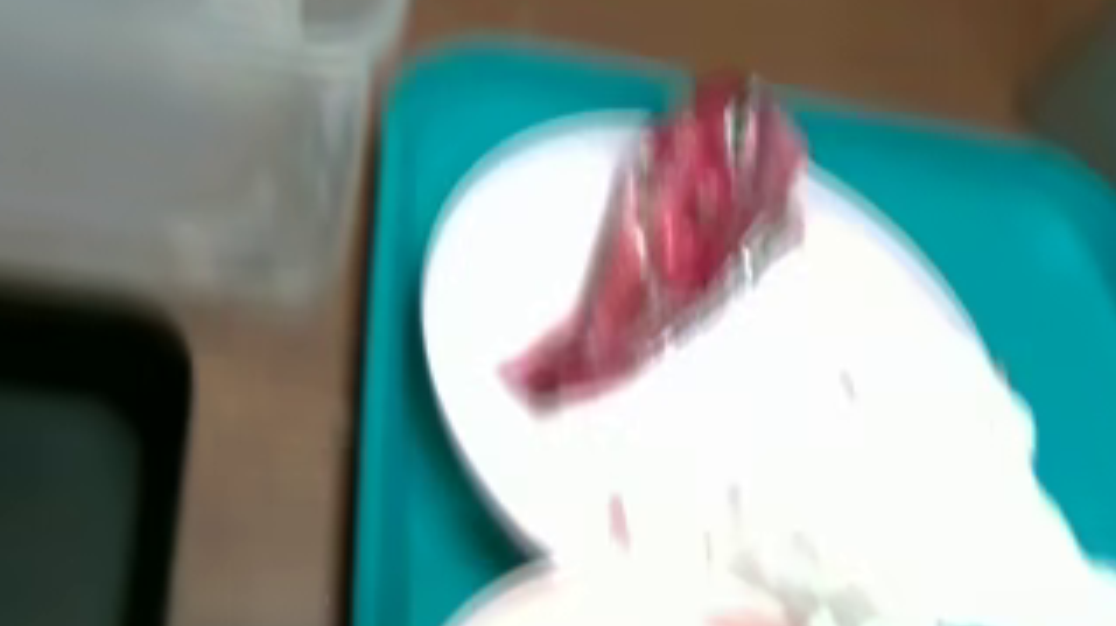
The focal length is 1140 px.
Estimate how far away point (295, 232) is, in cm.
34.9
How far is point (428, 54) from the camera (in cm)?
39.7
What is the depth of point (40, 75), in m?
0.362
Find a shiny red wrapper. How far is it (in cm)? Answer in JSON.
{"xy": [701, 222], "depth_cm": 35.7}
